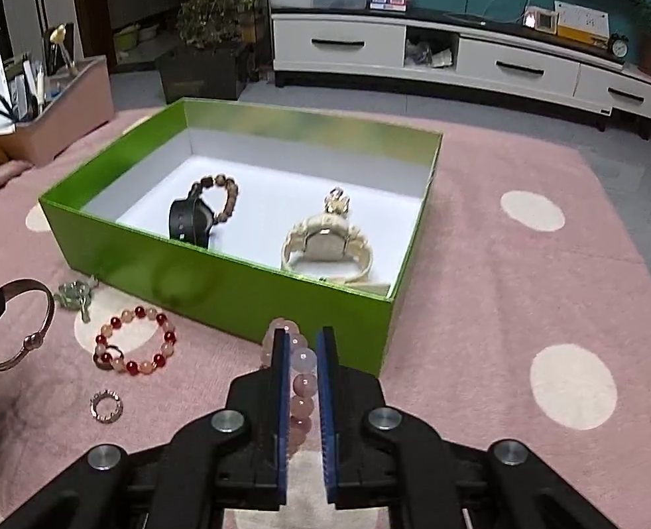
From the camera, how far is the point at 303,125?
370mm

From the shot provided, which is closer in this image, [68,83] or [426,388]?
[426,388]

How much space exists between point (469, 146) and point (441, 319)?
0.924ft

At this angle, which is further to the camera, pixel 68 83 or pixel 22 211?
pixel 68 83

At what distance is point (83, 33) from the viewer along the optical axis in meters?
2.02

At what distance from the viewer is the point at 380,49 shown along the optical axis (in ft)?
5.27

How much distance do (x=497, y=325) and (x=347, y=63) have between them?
5.559 ft

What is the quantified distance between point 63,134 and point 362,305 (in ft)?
1.66

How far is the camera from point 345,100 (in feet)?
5.58

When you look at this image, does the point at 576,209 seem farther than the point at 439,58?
No

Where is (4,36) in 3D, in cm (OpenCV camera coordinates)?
(-246.2, -171.3, 202.4)

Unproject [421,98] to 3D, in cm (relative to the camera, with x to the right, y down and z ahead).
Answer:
(45.5, -76.2, 174.7)

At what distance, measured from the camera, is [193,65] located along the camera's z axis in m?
1.60

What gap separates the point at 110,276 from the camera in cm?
28.1

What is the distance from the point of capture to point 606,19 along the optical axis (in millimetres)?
1441

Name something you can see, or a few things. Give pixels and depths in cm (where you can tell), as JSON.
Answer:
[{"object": "cream watch", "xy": [327, 248], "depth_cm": 30.3}, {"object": "pink bead bracelet", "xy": [302, 370]}]

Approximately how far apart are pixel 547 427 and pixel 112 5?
3.39m

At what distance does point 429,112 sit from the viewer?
5.364 feet
